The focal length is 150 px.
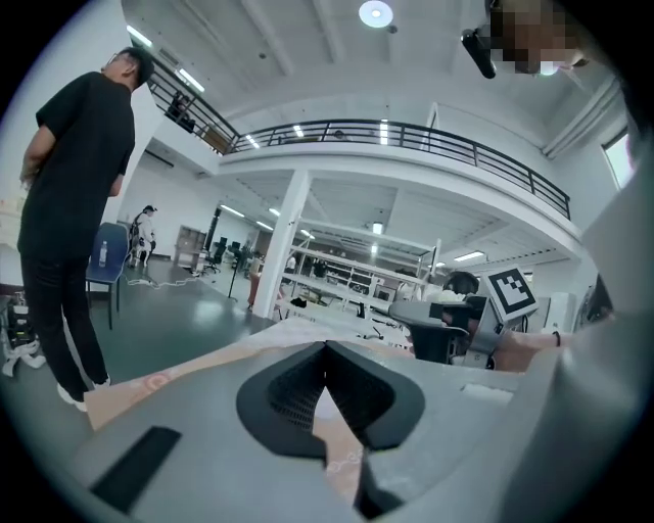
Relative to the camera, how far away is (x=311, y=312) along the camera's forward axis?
2100 millimetres

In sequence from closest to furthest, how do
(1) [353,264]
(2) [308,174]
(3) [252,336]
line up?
(3) [252,336] < (1) [353,264] < (2) [308,174]

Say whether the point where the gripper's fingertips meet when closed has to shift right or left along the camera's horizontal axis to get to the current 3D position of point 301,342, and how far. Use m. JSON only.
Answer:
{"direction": "left", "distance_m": 0.083}

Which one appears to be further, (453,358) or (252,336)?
(252,336)

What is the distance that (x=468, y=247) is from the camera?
329.1 cm

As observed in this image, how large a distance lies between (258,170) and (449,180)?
3.12 metres

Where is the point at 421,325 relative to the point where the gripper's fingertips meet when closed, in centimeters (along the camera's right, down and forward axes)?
(11.5, 2.7, 6.2)

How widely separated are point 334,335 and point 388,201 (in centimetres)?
302.3

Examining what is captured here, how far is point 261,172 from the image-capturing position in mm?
2585

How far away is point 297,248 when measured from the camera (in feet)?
7.34

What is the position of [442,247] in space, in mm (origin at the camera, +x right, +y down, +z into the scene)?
(3515, -459, 3956)

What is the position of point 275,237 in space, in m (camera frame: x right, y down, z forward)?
(-0.730, -0.375, 2.188)

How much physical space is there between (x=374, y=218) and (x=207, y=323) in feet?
13.30

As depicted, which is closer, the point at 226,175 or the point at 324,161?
the point at 324,161

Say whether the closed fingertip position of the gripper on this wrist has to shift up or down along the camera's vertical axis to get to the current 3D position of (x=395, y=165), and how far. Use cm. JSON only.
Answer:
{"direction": "up", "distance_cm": 138.3}

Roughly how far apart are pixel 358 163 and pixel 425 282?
1834mm

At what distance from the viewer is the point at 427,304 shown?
17.6 cm

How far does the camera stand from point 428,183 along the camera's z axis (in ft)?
5.45

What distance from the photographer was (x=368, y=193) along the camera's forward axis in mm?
2862

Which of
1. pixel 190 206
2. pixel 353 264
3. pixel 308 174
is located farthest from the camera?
pixel 190 206

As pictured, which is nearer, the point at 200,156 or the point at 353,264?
the point at 353,264

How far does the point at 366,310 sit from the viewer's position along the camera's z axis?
2724mm

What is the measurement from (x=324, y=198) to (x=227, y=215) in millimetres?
4289

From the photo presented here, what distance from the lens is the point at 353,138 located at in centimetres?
233.3

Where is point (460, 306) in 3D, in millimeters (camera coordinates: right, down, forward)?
(163, 53, 148)

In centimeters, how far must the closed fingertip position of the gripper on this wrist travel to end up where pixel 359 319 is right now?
255.1

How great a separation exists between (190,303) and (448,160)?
411.7 cm
